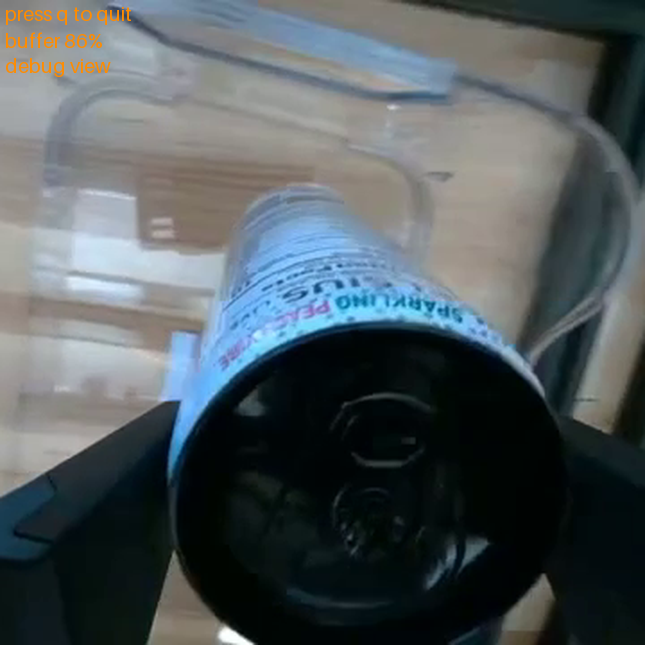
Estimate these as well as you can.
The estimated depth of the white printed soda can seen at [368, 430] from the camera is 0.083m.
